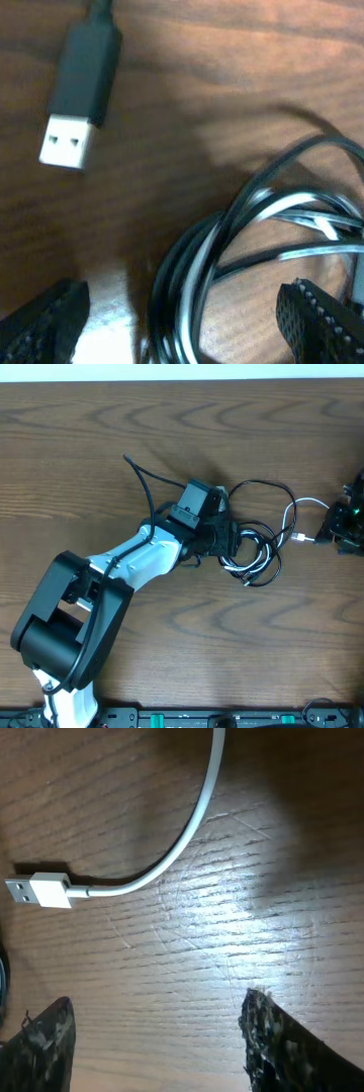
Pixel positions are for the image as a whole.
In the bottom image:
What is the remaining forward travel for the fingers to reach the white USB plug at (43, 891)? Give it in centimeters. 4.6
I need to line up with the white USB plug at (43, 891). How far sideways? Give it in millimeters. left by 42
